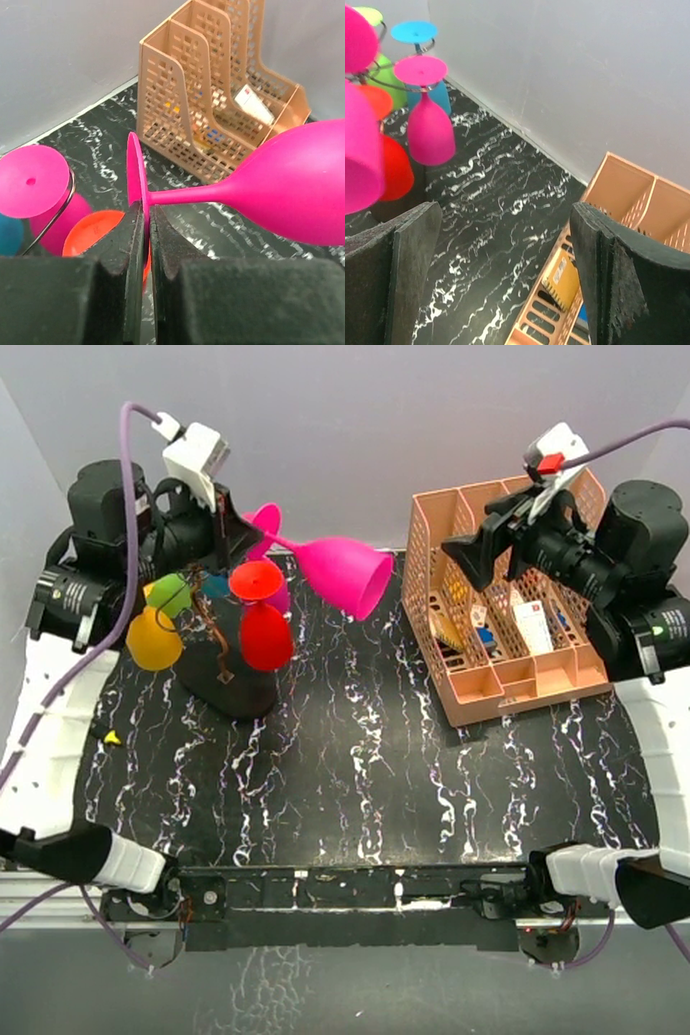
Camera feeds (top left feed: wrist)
Seen from the camera, point [91, 238] lies at a depth of 23.4 centimeters.
Seen from the camera, point [74, 48] lies at a depth of 59.1 centimeters.
Seen from the camera, point [286, 159] lies at a depth of 15.7 centimeters.
